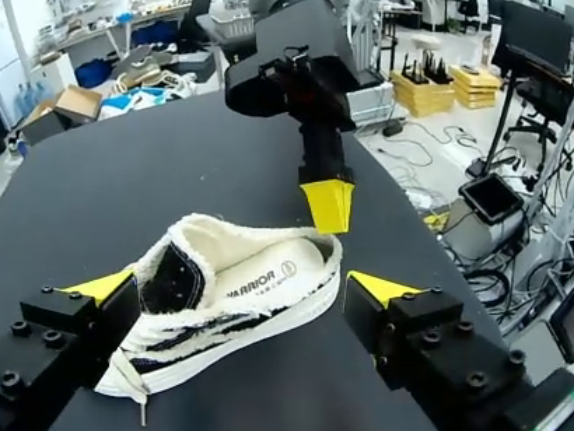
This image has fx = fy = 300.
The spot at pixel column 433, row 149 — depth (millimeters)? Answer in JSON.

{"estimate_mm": 1743}

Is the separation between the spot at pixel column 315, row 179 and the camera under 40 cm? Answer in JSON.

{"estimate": true}

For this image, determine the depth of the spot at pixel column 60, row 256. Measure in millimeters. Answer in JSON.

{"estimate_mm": 298}

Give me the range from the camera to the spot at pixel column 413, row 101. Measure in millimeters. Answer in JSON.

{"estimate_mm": 1950}

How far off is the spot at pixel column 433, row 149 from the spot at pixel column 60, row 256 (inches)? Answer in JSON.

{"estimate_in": 78}

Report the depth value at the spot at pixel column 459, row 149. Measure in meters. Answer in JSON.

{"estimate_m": 1.74}

